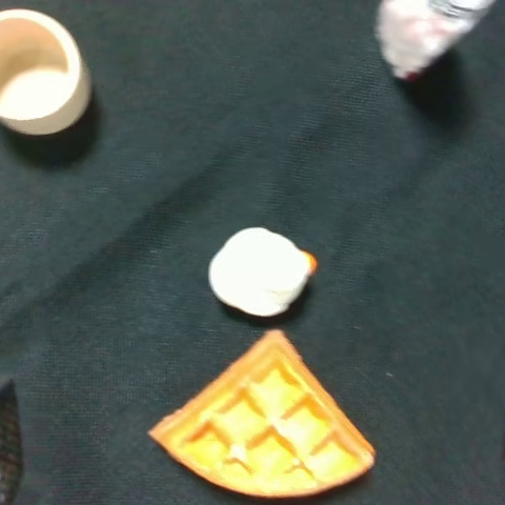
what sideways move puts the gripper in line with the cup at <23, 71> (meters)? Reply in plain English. Compared with the fingertips, the cup at <23, 71> sits off to the side by 0.117 meters left.
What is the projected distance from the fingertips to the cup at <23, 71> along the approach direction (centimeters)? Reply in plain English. Ignoring sideways offset, the cup at <23, 71> is ahead of the fingertips along the tool axis by 27.1 centimeters.
